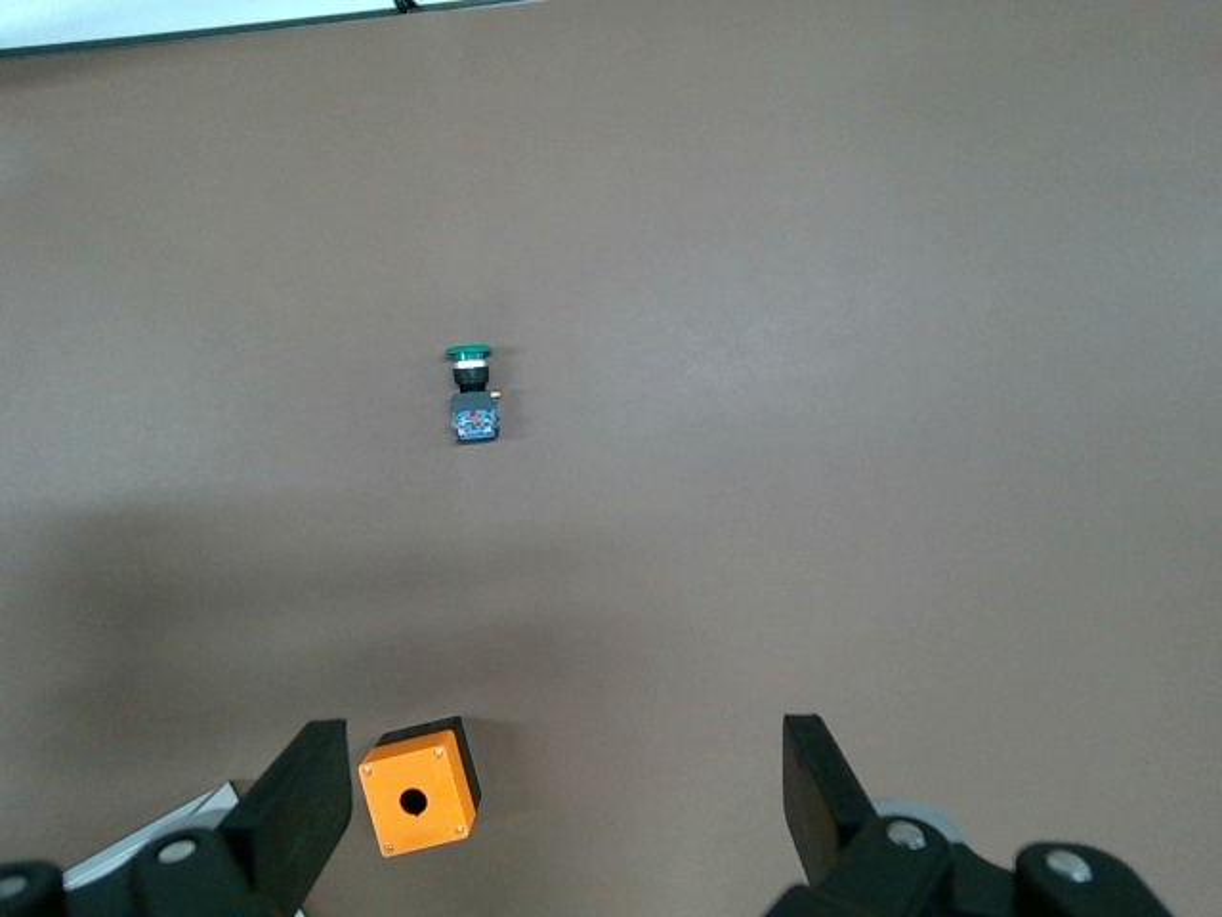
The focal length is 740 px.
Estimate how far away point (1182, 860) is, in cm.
65.5
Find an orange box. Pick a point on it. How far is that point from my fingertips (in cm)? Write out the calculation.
Where the fingertips would meet: at (566, 730), depth: about 16.4 cm
Orange box: at (417, 774), depth: about 58.7 cm
Ahead = object depth - fingertip depth = 58.7 - 16.4 = 42.3 cm
Right of the fingertips: about -14.8 cm
Down from the fingertips: about 19.1 cm
Straight-line distance = sqrt(ahead^2 + right^2 + down^2) = sqrt(42.3^2 + (-14.8)^2 + 19.1^2) = 48.7 cm
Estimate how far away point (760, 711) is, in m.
0.649
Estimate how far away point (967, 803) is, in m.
0.652
